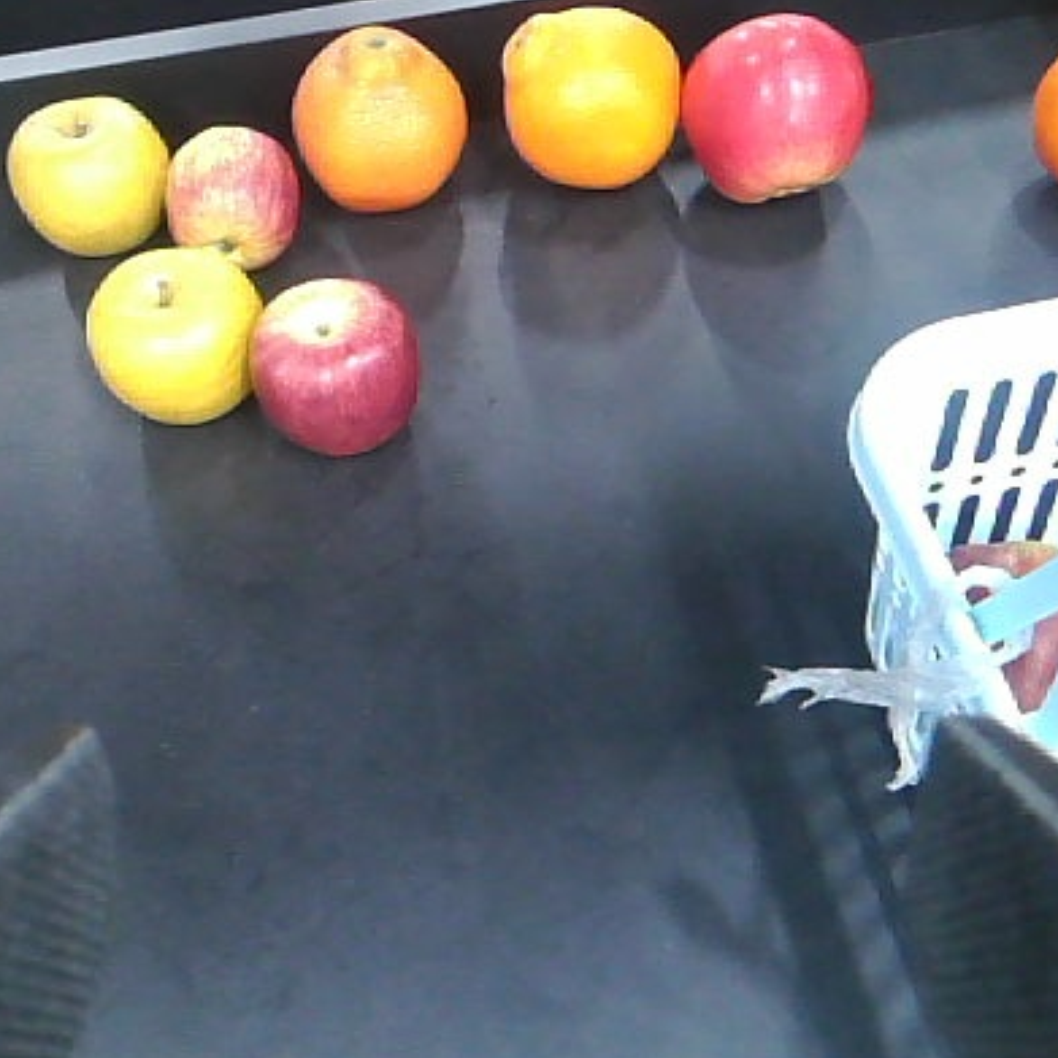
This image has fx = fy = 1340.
Counting pixel columns from the left edge, does the apple come after the middle column?
yes

Is the left half of the image free of the apple?
yes

